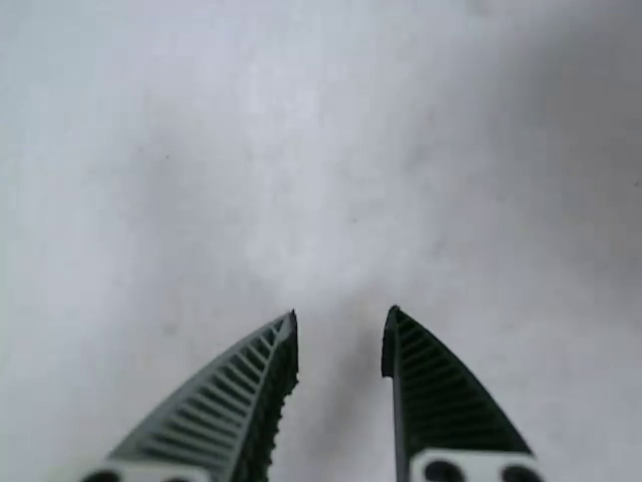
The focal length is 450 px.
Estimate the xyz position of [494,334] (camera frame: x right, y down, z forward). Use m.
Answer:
(0.049, 0.027, 0.130)

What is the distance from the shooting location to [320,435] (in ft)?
0.451

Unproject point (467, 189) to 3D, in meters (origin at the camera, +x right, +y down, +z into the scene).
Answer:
(0.045, -0.016, 0.140)

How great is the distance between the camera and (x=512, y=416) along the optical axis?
12.4 centimetres

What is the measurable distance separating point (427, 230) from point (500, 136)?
3.6cm

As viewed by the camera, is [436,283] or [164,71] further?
[164,71]

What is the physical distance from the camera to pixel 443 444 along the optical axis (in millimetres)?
83

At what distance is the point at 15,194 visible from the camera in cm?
18.6

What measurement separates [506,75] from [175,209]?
121 mm

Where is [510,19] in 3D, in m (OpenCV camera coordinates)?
(0.061, -0.071, 0.147)

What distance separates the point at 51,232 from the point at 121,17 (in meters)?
0.094

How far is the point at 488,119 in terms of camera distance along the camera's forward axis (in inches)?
5.60

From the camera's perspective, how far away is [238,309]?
0.501ft

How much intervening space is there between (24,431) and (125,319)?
0.057 metres

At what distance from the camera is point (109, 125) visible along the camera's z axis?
0.181m

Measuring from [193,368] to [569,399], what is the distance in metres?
0.113

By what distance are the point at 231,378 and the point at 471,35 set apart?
129mm

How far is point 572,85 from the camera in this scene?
13.7 cm

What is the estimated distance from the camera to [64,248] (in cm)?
17.6
